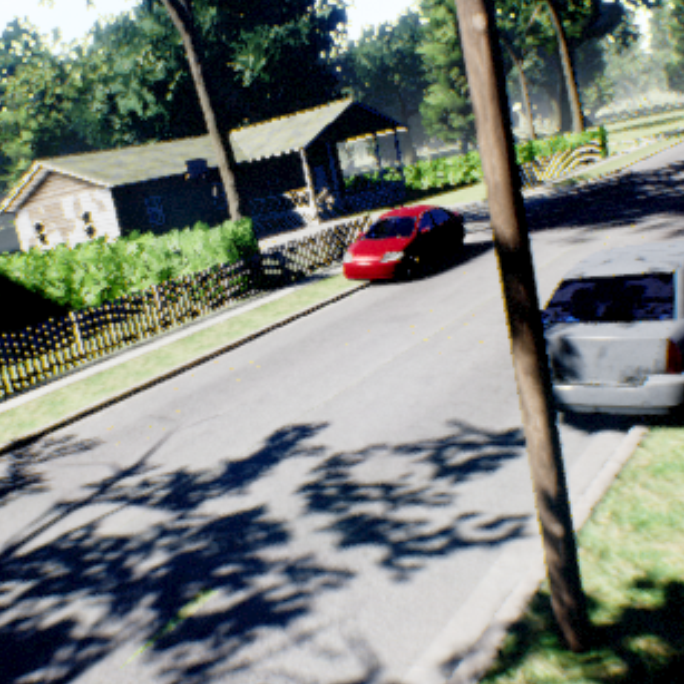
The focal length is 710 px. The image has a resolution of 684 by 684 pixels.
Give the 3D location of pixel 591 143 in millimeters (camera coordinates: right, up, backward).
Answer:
(14884, 12148, -44096)

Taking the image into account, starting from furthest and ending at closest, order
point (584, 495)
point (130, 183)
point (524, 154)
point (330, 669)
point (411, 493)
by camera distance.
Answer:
point (524, 154) → point (130, 183) → point (411, 493) → point (584, 495) → point (330, 669)

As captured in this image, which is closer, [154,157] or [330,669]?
[330,669]

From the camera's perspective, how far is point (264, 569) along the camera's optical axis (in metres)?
6.75

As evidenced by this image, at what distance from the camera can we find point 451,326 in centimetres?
1381

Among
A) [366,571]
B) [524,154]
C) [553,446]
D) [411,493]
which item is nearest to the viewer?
[553,446]

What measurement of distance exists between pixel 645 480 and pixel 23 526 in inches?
269

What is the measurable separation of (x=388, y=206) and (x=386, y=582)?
128ft

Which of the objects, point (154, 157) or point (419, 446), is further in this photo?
point (154, 157)

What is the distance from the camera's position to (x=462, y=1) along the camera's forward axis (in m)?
4.00

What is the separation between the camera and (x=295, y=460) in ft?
29.6

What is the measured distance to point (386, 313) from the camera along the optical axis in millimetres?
15904

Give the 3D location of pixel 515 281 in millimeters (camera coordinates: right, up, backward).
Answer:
(1019, 377, -4380)

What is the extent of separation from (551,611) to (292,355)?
29.5 ft

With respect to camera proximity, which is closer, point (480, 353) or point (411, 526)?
point (411, 526)

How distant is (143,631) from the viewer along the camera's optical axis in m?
6.10

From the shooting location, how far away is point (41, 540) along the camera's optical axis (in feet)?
26.4

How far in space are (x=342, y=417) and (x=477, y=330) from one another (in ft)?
13.4

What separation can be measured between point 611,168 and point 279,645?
120 feet

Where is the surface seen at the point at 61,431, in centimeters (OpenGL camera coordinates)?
(-484, -150, -1194)

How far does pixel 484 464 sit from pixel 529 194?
2740 cm

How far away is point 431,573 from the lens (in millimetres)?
6290

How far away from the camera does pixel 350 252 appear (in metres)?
19.3
